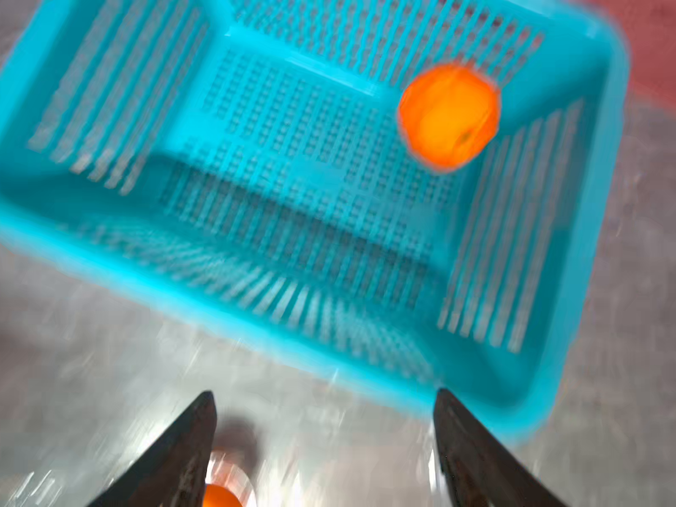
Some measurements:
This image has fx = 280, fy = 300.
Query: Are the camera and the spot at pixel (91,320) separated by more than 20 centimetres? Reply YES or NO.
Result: YES
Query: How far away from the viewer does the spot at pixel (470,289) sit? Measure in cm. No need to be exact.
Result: 24 centimetres
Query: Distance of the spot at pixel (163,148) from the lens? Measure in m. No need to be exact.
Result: 0.26 metres
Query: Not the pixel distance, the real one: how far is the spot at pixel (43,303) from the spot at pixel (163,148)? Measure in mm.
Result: 169 millimetres
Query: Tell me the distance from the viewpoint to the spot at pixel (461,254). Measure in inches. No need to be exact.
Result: 10 inches
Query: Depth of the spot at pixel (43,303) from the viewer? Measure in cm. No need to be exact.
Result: 24 centimetres
